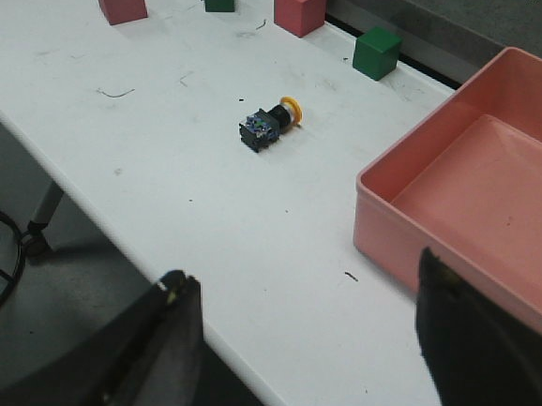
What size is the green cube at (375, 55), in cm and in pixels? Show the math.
Real size ≈ 6.9 cm
Opposite edges: (369, 76), (383, 29)
Size in the image = √((383 - 369)² + (76 - 29)²) = 49 px
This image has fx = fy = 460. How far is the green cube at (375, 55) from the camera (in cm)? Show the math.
Distance = focal length × real size / size in the image = 460 × 6.9 / 49 = 64.8 cm
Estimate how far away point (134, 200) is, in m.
0.51
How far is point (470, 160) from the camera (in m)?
0.57
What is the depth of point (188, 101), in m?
0.62
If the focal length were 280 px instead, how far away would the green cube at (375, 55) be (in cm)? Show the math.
Distance = focal length × real size / size in the image = 280 × 6.9 / 49 = 39.4 cm
